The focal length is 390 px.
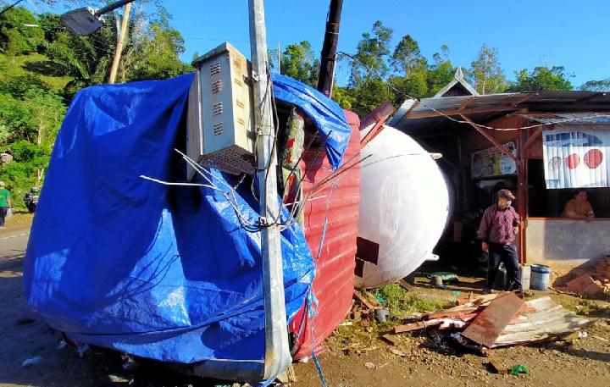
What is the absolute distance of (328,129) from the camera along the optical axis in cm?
331

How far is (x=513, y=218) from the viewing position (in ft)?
22.2

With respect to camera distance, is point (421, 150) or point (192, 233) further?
point (421, 150)

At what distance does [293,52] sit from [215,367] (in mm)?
34636

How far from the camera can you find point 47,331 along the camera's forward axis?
191 inches

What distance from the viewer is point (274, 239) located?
253 centimetres

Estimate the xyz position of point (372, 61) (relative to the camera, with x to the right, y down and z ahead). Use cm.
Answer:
(598, -1174, 3425)

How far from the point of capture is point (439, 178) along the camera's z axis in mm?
6594

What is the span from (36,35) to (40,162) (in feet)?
99.2

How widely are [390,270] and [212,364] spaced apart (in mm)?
3588

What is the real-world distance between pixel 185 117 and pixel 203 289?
1348 millimetres

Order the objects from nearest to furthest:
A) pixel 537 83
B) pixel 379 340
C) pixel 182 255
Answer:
1. pixel 182 255
2. pixel 379 340
3. pixel 537 83

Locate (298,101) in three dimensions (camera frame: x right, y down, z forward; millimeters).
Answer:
(-50, -734, 3064)

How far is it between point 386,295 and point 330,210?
2803 mm

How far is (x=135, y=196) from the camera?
3.07m

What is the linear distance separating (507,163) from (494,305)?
476cm

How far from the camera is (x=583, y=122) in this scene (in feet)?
25.5

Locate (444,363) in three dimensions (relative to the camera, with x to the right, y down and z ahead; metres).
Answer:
(1.51, 1.84, 4.17)

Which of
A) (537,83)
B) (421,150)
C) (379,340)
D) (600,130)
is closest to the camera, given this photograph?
(379,340)

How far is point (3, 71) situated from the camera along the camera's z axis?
2911cm

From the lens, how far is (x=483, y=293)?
6.85 m

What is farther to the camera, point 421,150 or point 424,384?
point 421,150

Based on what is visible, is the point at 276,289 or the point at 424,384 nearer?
the point at 276,289
